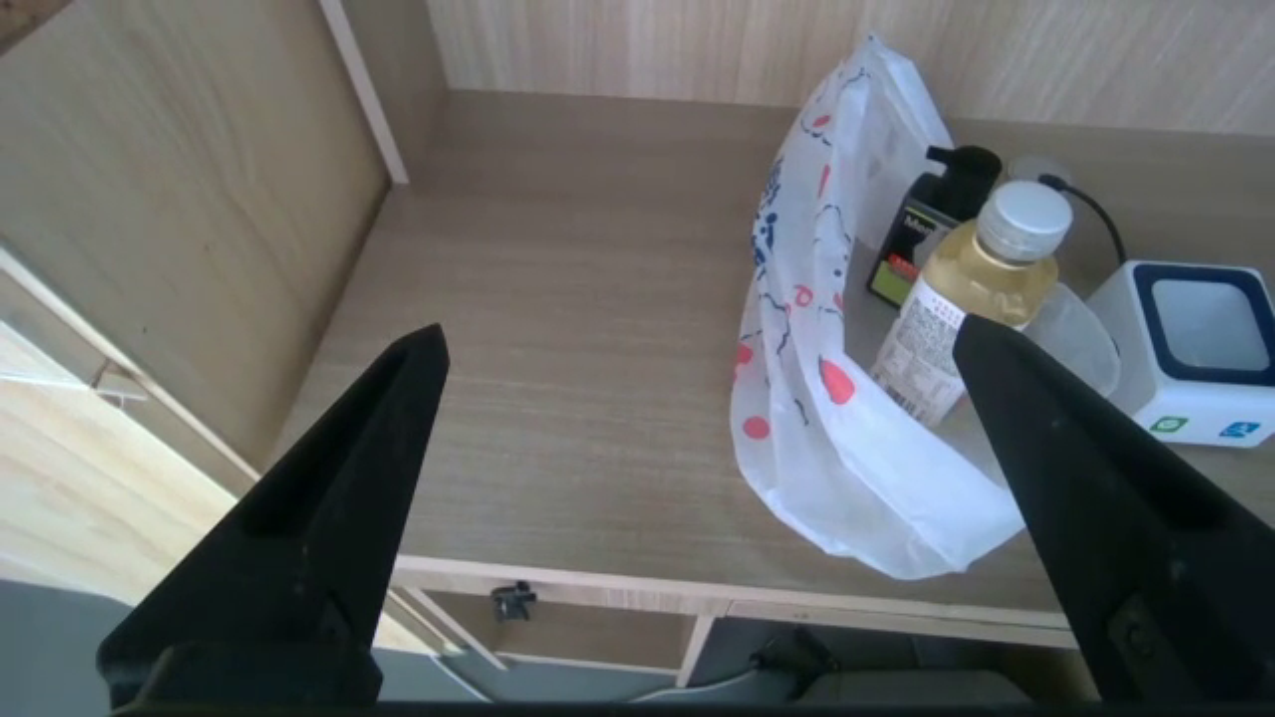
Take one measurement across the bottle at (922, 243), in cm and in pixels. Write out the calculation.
Real span ≈ 12.7 cm
Endpoints: (893, 303), (971, 146)
Span in pixels = √((971 − 893)² + (303 − 146)²) = 175 px
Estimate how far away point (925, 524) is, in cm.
35.7
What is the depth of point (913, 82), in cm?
47.6
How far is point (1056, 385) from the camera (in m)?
0.097
